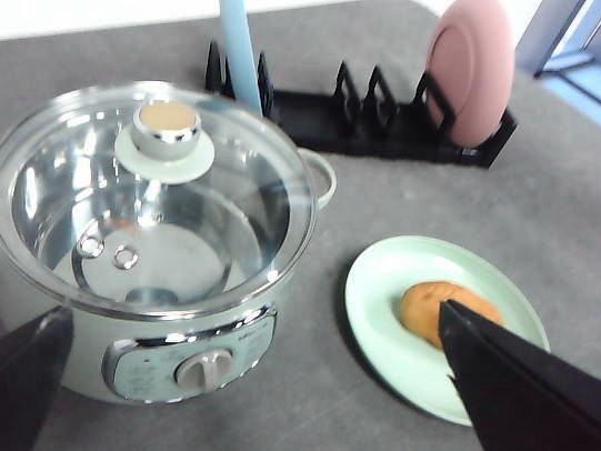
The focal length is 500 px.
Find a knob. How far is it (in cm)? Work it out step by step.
Position in the image: (202, 372)
Edge pixels: (177, 381), (232, 363)
Size in the image = √((232 - 177)² + (381 - 363)²) = 58 px
Real size ≈ 3.7 cm
Distance = focal length · real size / size in the image = 500 · 3.7 / 58 = 31.9 cm
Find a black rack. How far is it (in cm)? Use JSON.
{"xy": [373, 126], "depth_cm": 71.2}
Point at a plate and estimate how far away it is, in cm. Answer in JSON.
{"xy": [396, 262], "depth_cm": 55.4}
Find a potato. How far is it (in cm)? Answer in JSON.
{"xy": [422, 300], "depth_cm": 47.8}
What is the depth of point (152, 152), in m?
0.344
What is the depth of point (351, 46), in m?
0.928
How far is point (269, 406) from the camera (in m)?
0.421
